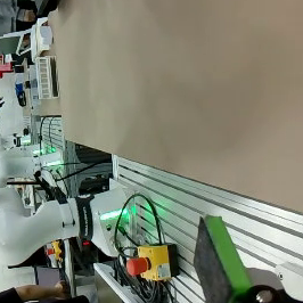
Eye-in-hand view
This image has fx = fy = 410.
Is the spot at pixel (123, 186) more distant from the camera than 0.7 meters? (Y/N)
Y
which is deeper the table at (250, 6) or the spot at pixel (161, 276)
the spot at pixel (161, 276)
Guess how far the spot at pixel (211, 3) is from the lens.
0.395 meters
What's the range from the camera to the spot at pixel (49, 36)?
2.177 meters
